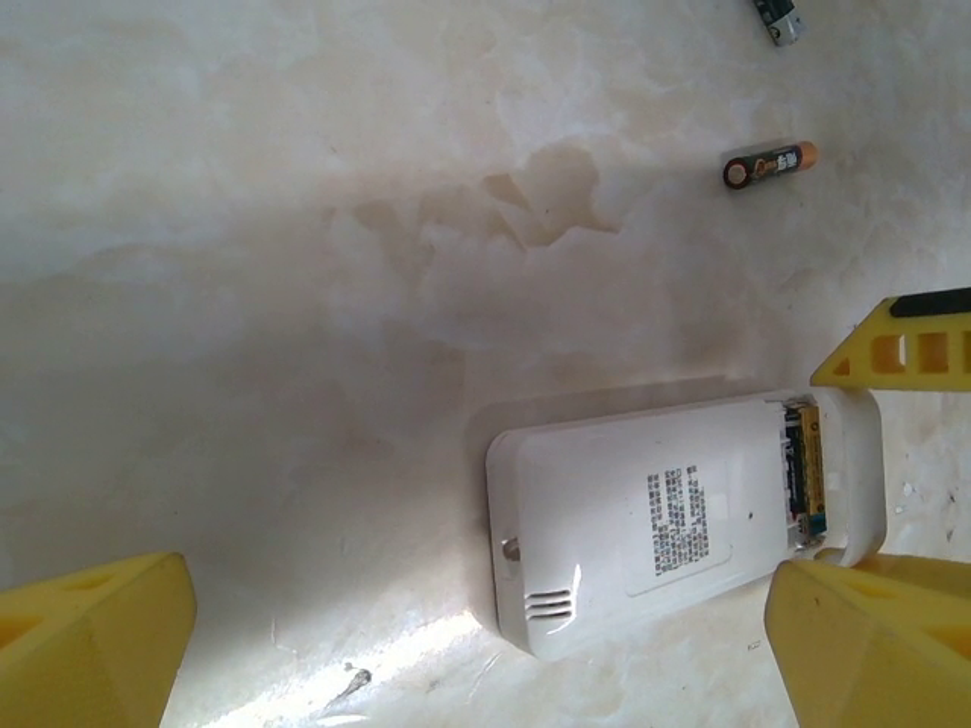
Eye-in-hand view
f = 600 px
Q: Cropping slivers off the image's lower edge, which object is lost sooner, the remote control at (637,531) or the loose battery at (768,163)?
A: The remote control
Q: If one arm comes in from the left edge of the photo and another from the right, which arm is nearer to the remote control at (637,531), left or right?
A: Right
